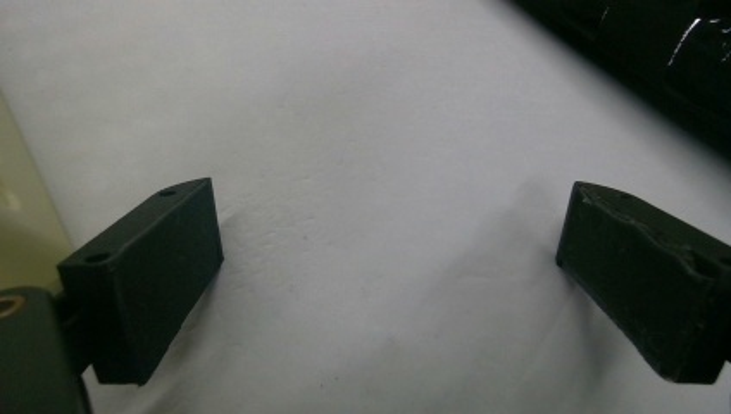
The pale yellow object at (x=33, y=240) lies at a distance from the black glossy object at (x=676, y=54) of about 17.7 cm.
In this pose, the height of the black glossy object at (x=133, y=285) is 3.4 cm.
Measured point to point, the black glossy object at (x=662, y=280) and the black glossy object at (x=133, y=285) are 9.6 cm apart.
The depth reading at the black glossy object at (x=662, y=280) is 6.8 cm.
